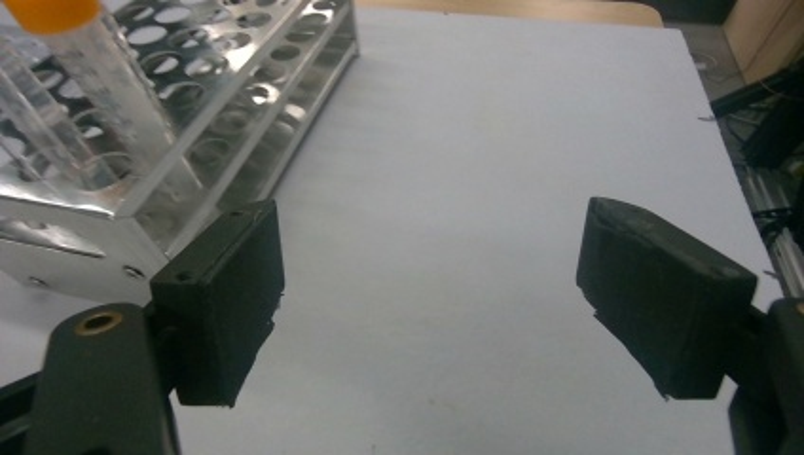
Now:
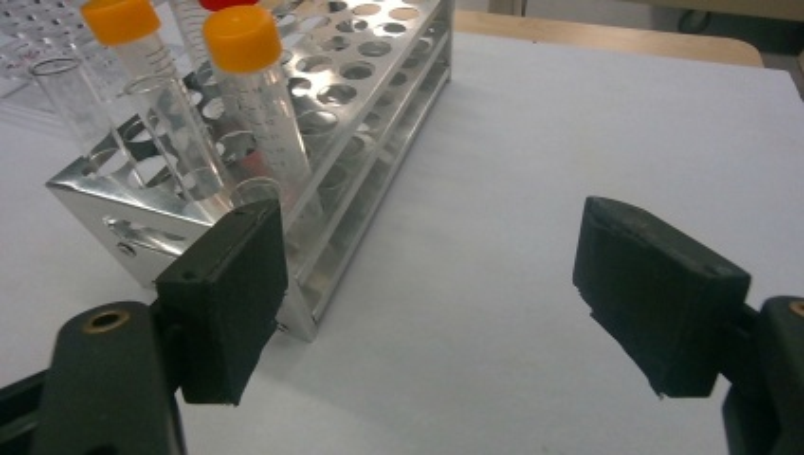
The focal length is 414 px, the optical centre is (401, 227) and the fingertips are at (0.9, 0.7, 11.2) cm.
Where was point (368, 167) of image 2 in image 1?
[254, 141]
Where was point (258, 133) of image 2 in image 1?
[100, 104]
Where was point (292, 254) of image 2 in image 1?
[166, 232]
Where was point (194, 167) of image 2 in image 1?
[40, 147]
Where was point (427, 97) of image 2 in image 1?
[330, 72]
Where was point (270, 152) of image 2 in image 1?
[116, 124]
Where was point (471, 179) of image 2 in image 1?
[374, 150]
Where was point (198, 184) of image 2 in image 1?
[44, 163]
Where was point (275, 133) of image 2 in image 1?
[116, 103]
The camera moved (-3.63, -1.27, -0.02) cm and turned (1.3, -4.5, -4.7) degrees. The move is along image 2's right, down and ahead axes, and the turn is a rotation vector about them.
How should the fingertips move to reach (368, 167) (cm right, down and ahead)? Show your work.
Match in image 1: (254, 141)
Lens distortion: small
Corrected for the turn = (254, 141) rotated by (-1.3, 4.5, 4.7) degrees = (297, 143)
Disparity in x = 297 − 368 = -71 px
Pixels from centre = 297 − 401 = -104 px
Depth = (focal length × move right − pixels from centre × move ahead) / disparity = (414 × (-3.63) − (-104) × (-0.02)) / (-71) = (-1502.82 − 2.08) / (-71) = -1504.9 / (-71) = 21.2 cm
Right of the camera = (x − centre x) × depth / focal length = (368 − 401) × 21.2 / 414 = -1.7 cm
Down from the camera = (y − centre y) × depth / focal length = (167 − 227) × 21.2 / 414 = -3.1 cm
From the fingertips = (right, down, depth) − fingertips = (-1.7, -3.1, 21.2) − (0.9, 0.7, 11.2) = (-2.6, -3.8, 10.0) cm
Between the fingers? no
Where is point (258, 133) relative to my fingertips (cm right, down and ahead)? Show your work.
Match in image 1: (100, 104)
Lens distortion: small
Corrected for the turn = (100, 104) rotated by (-1.3, 4.5, 4.7) degrees = (159, 99)
Disparity in x = 159 − 258 = -99 px
Pixels from centre = 159 − 401 = -242 px
Depth = (focal length × move right − pixels from centre × move ahead) / disparity = (414 × (-3.63) − (-242) × (-0.02)) / (-99) = (-1502.82 − 4.84) / (-99) = -1507.66 / (-99) = 15.2 cm
Right of the camera = (x − centre x) × depth / focal length = (258 − 401) × 15.2 / 414 = -5.3 cm
Down from the camera = (y − centre y) × depth / focal length = (133 − 227) × 15.2 / 414 = -3.5 cm
From the fingertips = (right, down, depth) − fingertips = (-5.3, -3.5, 15.2) − (0.9, 0.7, 11.2) = (-6.2, -4.2, 4.0) cm
Between the fingers? no
